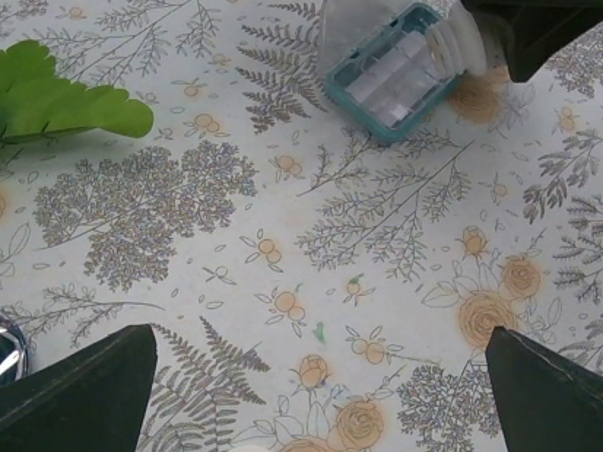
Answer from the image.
Prompt: What is the depth value of point column 475, row 26?
1) 0.68 m
2) 0.35 m
Response: 2)

Prompt: Which has more distance from the camera: point column 554, row 381 or point column 92, row 21?
1) point column 92, row 21
2) point column 554, row 381
Response: 1)

Prompt: What's the camera's distance to point column 238, row 407?
1) 0.22 m
2) 0.31 m
Response: 2)

Prompt: How far away from the viewer does point column 44, row 250 sit?
1) 0.33 m
2) 0.56 m
3) 0.97 m
Response: 1)

